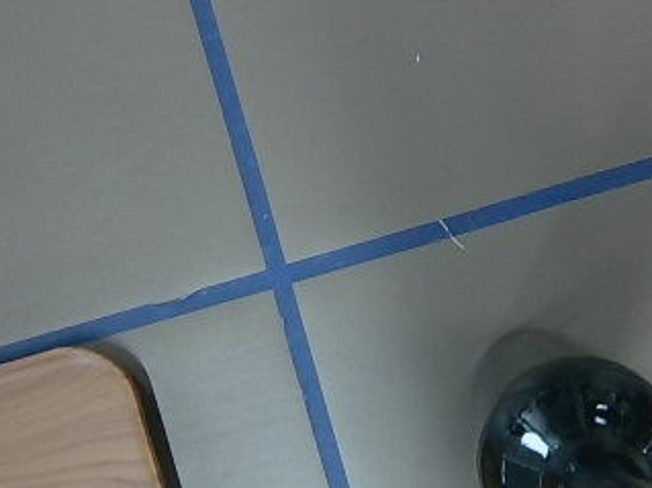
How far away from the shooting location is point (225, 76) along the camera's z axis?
1.587ft

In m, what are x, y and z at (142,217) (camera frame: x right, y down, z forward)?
(-0.091, -0.013, 0.488)

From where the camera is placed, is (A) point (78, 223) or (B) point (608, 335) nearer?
(B) point (608, 335)

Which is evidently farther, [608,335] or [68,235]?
[68,235]

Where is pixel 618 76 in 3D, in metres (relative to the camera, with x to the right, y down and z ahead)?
(0.144, -0.083, 0.461)

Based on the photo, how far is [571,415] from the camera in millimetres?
297

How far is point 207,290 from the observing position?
19.07 inches

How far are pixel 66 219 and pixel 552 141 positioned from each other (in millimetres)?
246

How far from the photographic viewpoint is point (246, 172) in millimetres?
482

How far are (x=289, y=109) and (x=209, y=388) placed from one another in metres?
0.15

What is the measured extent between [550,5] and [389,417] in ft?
0.72

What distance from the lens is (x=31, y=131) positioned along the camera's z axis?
0.49 metres

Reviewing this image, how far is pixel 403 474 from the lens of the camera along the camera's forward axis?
473mm

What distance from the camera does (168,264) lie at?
1.596 ft

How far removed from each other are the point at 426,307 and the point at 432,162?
72mm

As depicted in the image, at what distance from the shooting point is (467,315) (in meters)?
0.47

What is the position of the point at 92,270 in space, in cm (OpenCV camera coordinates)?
(-11.6, 1.4, 49.1)

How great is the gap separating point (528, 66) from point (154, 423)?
25.9cm

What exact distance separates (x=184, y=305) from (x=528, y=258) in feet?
0.57

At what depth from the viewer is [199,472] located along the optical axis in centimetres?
48.4
